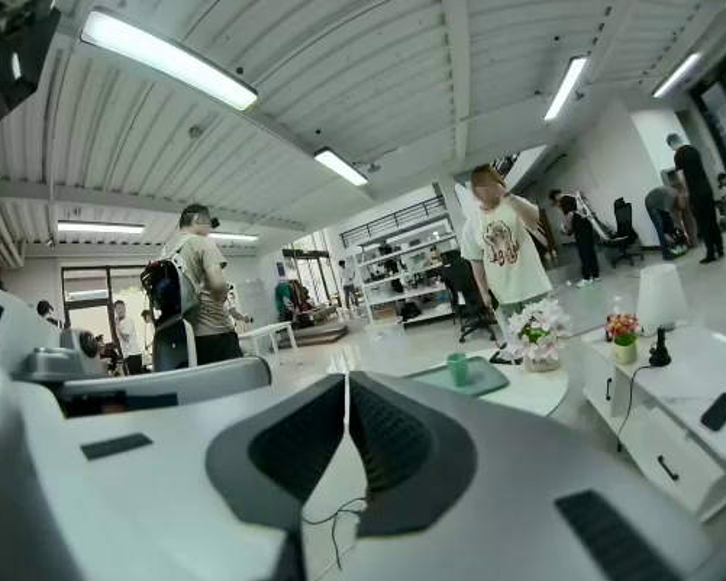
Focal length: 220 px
Prompt: Camera distance of the spot at (294, 325)?
Response: 534 cm

Prompt: From where the camera stands, is the spot at (386, 362) or the spot at (276, 220) closer?
Response: The spot at (386, 362)

Prompt: depth of the spot at (323, 97)
Response: 166 cm

Prompt: The spot at (491, 152) and the spot at (476, 342): distance?
Response: 357 cm

Prompt: How far apart, point to point, are the spot at (294, 325) and the spot at (276, 319)?
Response: 50 cm

Prompt: Let me know the depth of the spot at (476, 342).
Response: 258 cm

